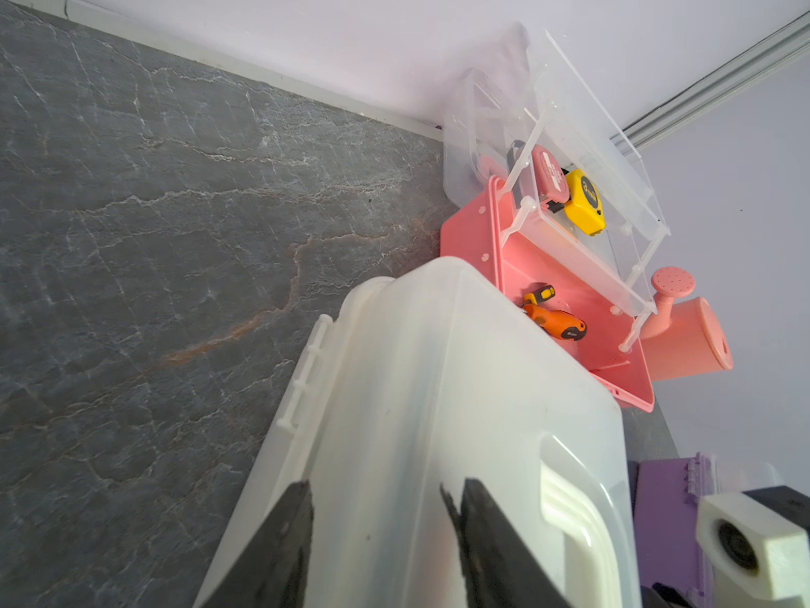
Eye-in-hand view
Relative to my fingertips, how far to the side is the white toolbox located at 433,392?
Right: 0.7 inches

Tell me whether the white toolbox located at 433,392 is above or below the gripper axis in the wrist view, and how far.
Up: 0.5 inches

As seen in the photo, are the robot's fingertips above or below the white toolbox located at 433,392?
Below

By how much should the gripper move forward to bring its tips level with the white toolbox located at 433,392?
1.0 inches

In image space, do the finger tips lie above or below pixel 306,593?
Above

